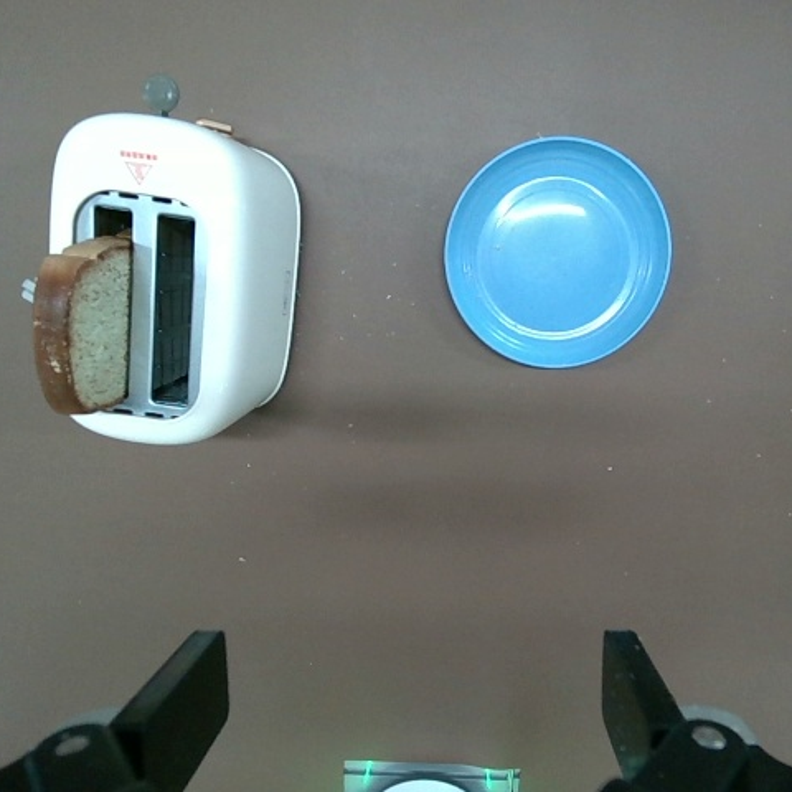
Comparing the blue plate seen at column 560, row 240 and the bread slice seen at column 83, row 281, the more distant object is the blue plate.
The estimated width of the blue plate seen at column 560, row 240 is 197mm.
The toaster seen at column 208, row 207 has a depth from the camera of 416mm.
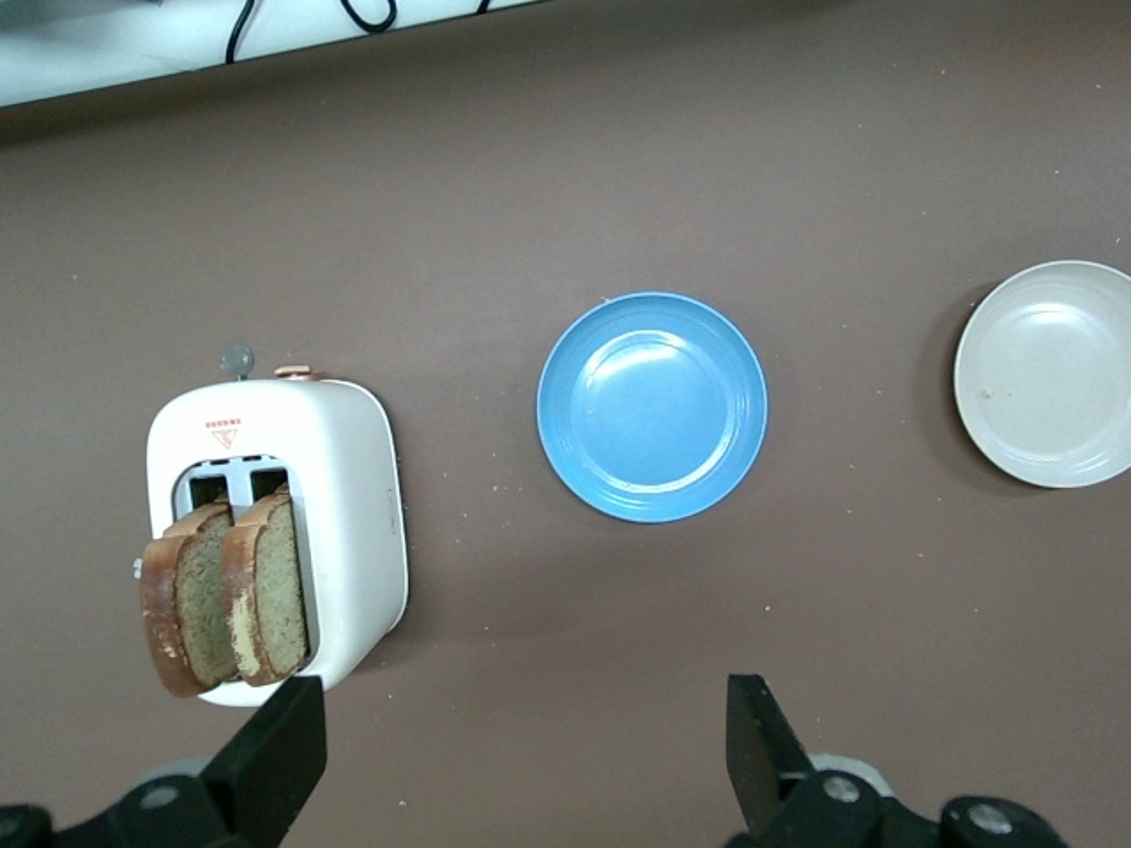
Comparing the blue plate seen at column 654, row 384 and the bread slice seen at column 182, row 578, the more distant object is the blue plate.
The white toaster seen at column 250, row 437 has a depth from the camera of 452mm.
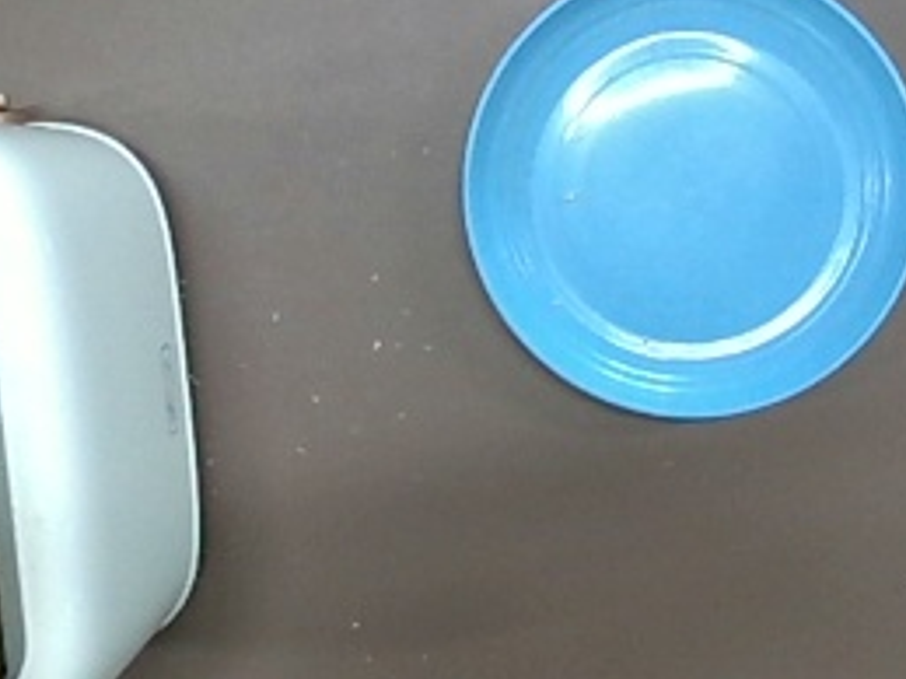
The blue plate seen at column 697, row 155 has a depth from the camera of 596mm.
